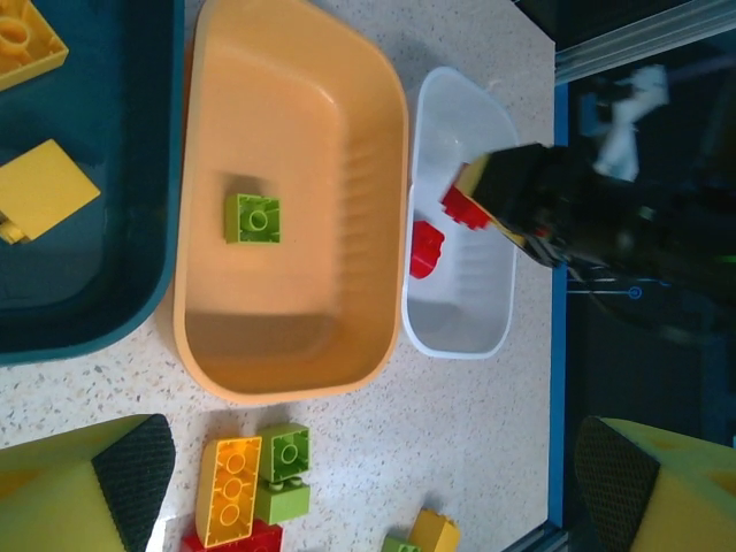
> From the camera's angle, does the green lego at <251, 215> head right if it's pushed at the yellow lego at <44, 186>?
no
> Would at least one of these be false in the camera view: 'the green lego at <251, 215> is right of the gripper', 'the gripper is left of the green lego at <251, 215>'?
yes
